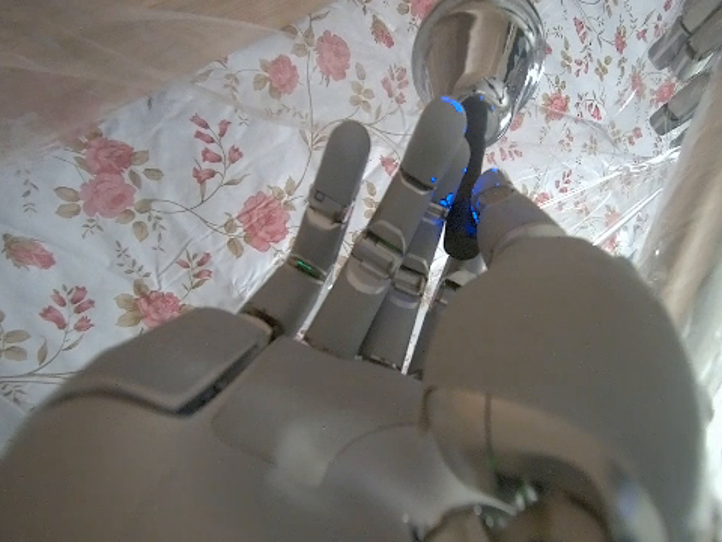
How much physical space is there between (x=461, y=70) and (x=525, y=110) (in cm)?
71.4

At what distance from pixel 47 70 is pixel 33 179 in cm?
20.2

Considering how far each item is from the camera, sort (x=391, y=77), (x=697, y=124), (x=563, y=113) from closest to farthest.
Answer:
1. (x=697, y=124)
2. (x=391, y=77)
3. (x=563, y=113)

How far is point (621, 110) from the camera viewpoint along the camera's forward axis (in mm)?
840

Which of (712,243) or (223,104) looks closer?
(712,243)

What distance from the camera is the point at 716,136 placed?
14.8 centimetres

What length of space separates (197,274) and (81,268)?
0.135 meters

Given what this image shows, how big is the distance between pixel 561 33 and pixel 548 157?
261mm

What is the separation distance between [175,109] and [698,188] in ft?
1.961

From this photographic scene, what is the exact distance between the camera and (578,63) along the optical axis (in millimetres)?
772

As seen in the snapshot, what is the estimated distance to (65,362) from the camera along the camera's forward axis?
50.9 cm

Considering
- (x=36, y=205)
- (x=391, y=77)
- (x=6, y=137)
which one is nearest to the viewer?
(x=6, y=137)

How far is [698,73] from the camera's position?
18.9 cm

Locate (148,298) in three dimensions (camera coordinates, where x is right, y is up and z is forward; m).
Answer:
(-0.313, -0.040, 0.547)

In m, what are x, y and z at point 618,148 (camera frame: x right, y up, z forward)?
(0.715, 0.314, 0.848)

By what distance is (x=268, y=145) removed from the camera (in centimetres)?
57.4

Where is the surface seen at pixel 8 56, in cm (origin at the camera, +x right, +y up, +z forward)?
(-26.7, 15.2, 30.2)

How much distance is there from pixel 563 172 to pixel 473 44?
2.620 ft

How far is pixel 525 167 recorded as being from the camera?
75.1 centimetres

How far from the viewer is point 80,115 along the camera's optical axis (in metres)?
0.438

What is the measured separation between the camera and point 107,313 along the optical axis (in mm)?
529

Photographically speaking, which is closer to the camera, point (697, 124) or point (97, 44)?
point (697, 124)

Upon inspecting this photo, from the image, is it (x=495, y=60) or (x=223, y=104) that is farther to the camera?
(x=223, y=104)
